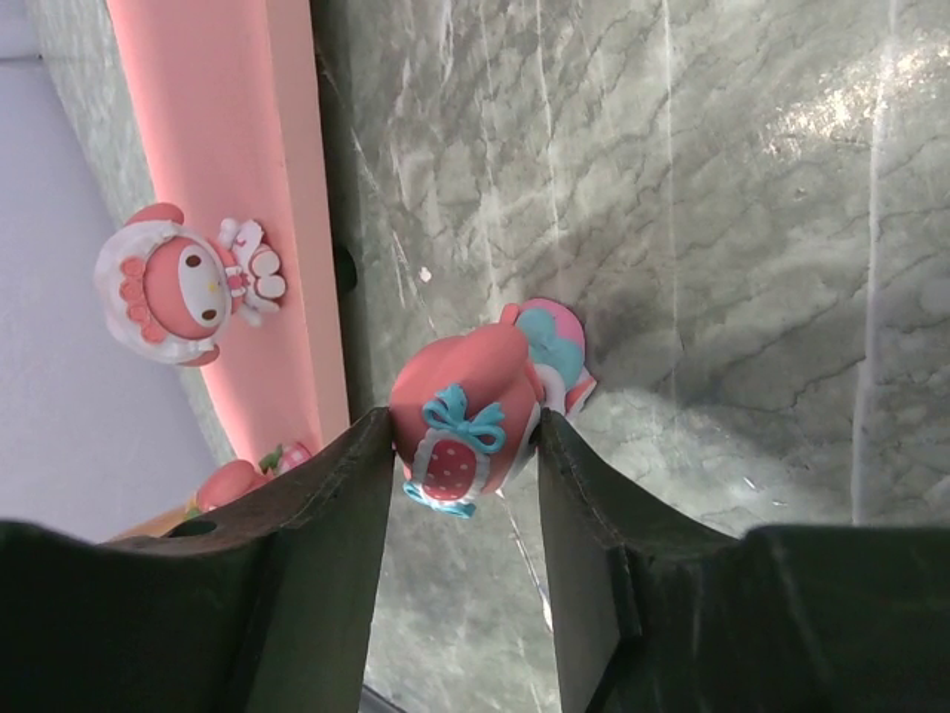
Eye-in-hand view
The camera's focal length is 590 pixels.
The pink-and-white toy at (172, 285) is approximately 6.5 cm in width.
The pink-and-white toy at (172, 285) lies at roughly 20.1 cm from the camera.
